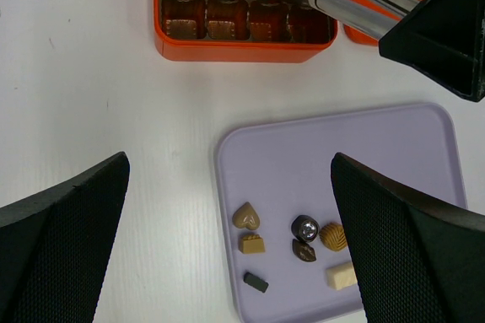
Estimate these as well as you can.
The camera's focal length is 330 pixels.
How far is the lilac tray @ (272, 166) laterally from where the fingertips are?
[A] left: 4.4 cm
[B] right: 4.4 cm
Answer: B
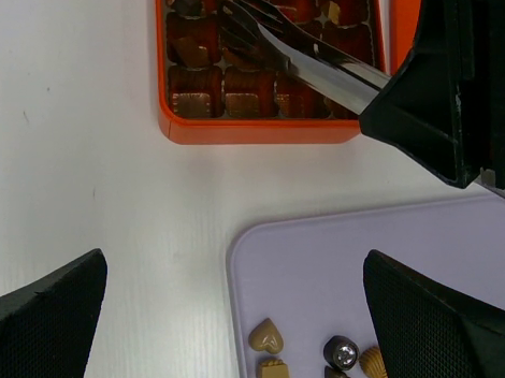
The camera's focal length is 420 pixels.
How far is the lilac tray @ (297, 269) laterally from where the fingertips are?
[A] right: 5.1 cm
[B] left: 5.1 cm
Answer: A
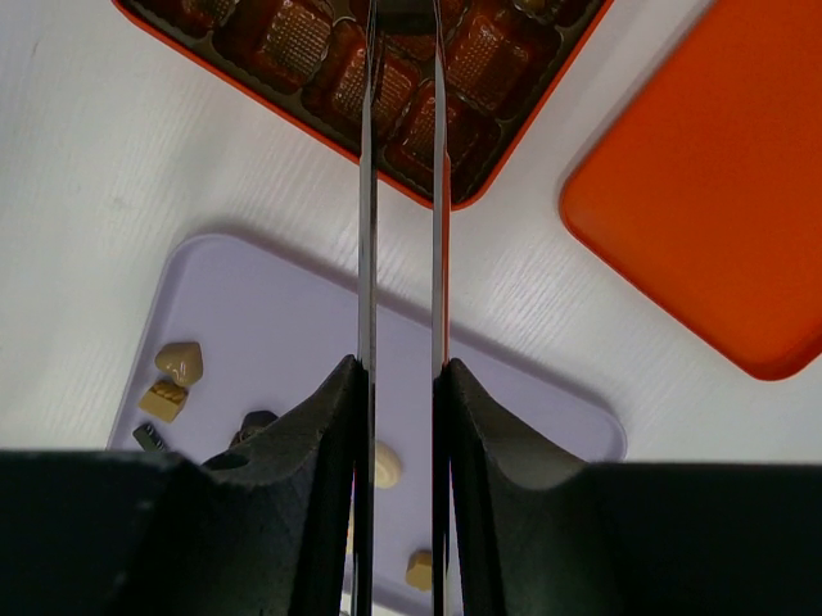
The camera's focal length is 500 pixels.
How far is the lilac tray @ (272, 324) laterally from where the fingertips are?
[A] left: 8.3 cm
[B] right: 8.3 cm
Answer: A
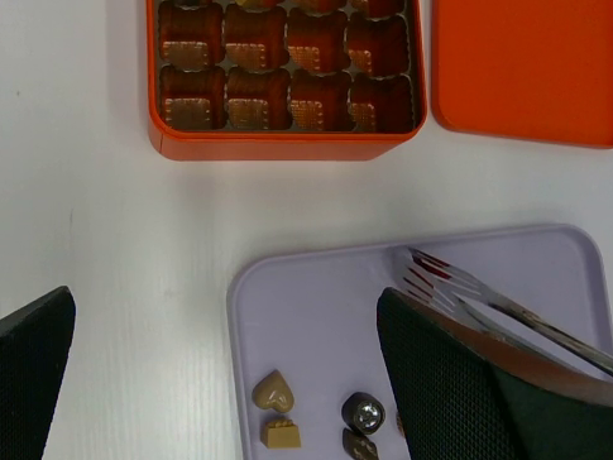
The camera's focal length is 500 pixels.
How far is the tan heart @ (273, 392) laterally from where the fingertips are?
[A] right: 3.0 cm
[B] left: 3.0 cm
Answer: A
